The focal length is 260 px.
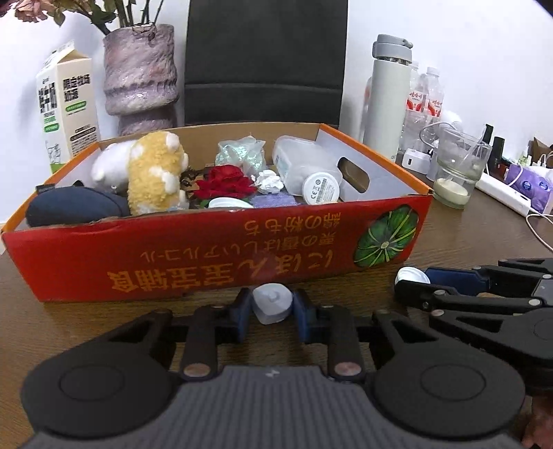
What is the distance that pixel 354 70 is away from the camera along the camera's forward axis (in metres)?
0.450

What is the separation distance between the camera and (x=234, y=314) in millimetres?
96

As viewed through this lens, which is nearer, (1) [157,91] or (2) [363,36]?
(1) [157,91]

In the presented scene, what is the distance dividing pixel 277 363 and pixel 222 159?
22.2 cm

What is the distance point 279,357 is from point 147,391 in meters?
0.113

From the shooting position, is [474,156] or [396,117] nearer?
[474,156]

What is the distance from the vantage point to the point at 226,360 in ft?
0.463

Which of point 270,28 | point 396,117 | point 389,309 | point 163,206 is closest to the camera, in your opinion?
point 389,309

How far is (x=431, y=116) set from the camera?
1.539 ft

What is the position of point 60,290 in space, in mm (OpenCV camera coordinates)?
(-155, 45, 136)

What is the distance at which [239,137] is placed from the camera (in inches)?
13.25

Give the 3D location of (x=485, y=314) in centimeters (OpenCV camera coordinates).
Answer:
(11.1, 4.5, 9.5)

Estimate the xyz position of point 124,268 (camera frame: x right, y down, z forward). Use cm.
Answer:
(-9.2, 2.5, 14.0)

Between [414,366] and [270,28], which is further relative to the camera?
[270,28]

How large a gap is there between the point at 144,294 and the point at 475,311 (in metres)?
0.209

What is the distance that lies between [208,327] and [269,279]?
0.101 meters

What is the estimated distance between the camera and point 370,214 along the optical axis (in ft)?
0.542

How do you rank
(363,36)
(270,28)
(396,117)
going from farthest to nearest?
(363,36) > (396,117) > (270,28)

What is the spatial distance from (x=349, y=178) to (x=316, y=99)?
0.574 feet

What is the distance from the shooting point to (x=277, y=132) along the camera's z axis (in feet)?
1.137

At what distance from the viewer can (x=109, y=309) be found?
0.520ft

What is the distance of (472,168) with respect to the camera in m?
0.282

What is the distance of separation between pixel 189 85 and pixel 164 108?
0.065 meters
